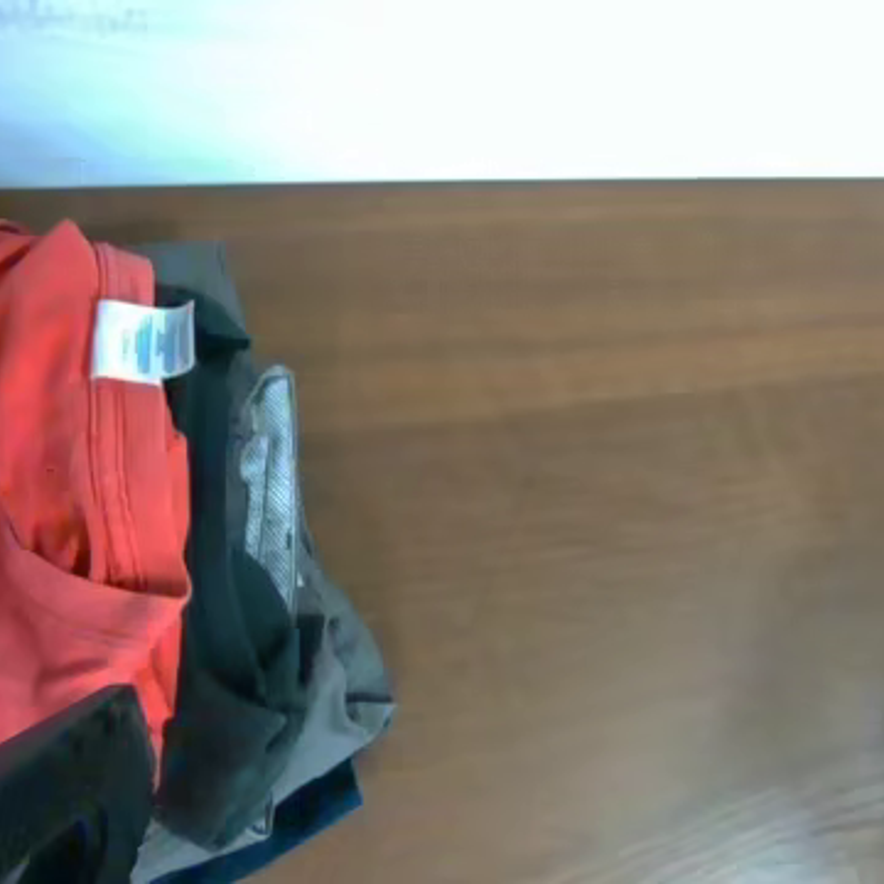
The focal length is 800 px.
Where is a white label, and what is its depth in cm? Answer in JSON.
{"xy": [143, 335], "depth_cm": 29.7}
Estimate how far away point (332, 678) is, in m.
0.342
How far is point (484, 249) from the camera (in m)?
0.478
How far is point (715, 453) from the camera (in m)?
0.486
